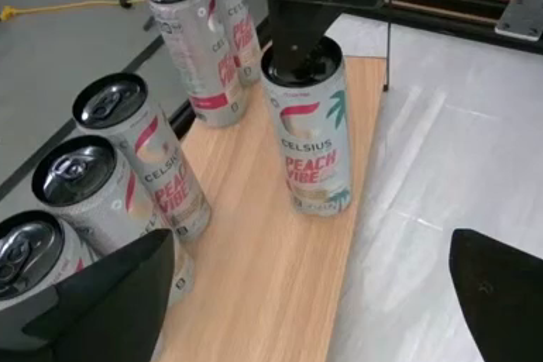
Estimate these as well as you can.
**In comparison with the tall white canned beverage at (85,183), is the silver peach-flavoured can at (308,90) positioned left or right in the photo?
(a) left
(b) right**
(b) right

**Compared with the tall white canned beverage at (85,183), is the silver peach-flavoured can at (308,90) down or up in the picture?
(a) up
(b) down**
(a) up

